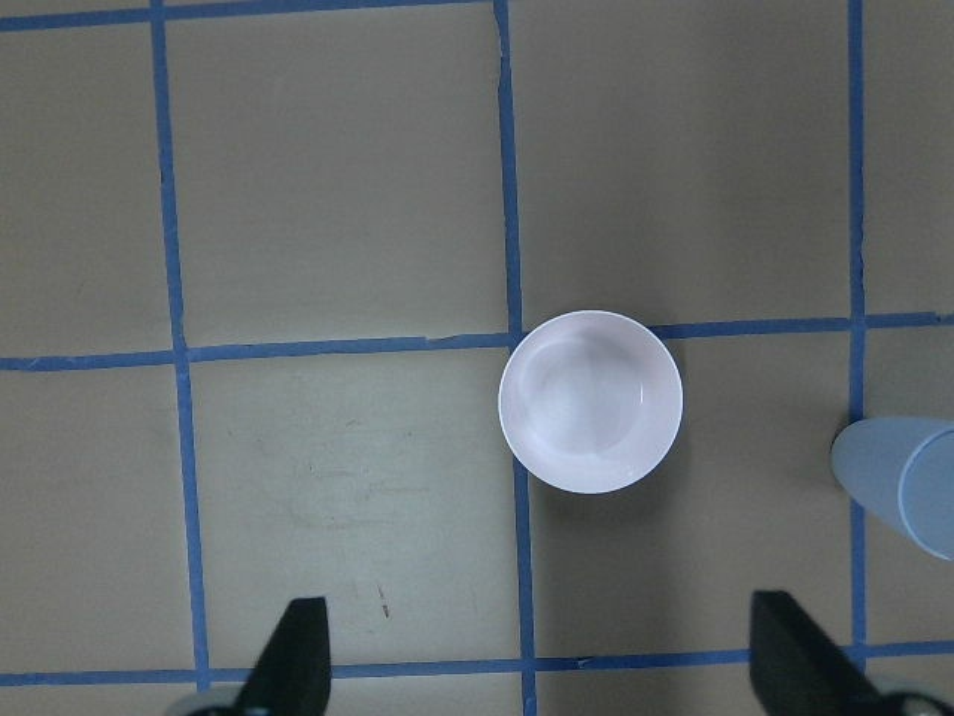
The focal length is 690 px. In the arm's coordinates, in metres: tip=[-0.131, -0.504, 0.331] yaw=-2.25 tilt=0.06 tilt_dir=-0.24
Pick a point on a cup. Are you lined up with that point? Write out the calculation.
Cup: at (892, 463)
Where the gripper would land: (510, 418)
Error right in the image ≈ 0.220 m
Error up in the image ≈ -0.018 m
Image right, in the arm's axes = (cos(yaw), sin(yaw)) = (cos(-2.25), sin(-2.25)) = (-0.628, -0.778)
Image up, in the arm's axes = (-sin(yaw), cos(yaw)) = (0.778, -0.628)
Move = error right × image right + error up × image up = 0.220 × (-0.628, -0.778) + (-0.018) × (0.778, -0.628) = (-0.152, -0.160) m
Target = tip + move = (-0.131, -0.504) + (-0.152, -0.160) = (-0.283, -0.664) m
Length of the move = √((-0.152)² + (-0.160)²) = 0.221 m
Lined up (within 0.02 m)? 0.221 ≥ 0.02, so no
